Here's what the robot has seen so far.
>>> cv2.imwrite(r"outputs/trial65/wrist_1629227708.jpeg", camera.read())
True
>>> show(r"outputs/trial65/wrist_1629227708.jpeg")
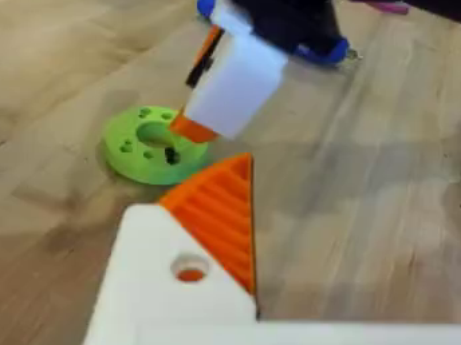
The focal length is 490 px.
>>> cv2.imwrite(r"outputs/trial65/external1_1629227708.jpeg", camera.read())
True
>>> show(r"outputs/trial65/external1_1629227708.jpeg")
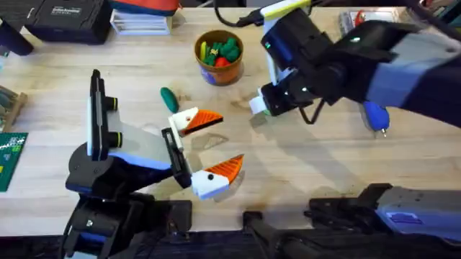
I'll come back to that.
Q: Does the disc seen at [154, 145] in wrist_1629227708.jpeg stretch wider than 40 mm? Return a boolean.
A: true
